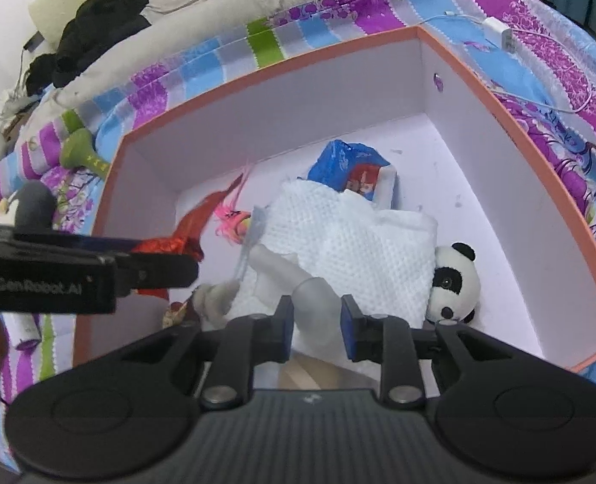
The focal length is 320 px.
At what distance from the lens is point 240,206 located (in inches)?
13.71

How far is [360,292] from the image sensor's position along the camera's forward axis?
0.602 feet

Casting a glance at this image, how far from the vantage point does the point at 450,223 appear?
26.2 cm

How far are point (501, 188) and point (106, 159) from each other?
598 mm

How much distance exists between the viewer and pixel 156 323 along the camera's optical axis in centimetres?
28.7

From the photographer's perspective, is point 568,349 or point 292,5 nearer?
point 568,349

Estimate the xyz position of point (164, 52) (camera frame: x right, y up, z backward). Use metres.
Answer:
(-0.274, 0.375, -0.513)

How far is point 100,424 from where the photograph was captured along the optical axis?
0.046m

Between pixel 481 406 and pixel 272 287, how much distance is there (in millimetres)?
131

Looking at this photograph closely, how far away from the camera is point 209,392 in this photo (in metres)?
0.064

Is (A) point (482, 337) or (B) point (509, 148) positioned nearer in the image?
(A) point (482, 337)

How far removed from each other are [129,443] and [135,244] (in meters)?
0.173

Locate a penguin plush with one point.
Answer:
(27, 207)

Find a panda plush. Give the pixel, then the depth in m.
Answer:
[453, 284], 0.181 m

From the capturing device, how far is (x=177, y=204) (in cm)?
38.7

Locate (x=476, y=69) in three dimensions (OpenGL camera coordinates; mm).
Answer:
(239, 232, -332)

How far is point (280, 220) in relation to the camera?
0.207m

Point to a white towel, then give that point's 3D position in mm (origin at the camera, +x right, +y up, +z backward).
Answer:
[351, 237], at (33, 3, -194)

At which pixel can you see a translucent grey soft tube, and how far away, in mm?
[313,301], 153 mm

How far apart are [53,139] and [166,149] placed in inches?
20.71

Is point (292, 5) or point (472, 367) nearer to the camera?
point (472, 367)
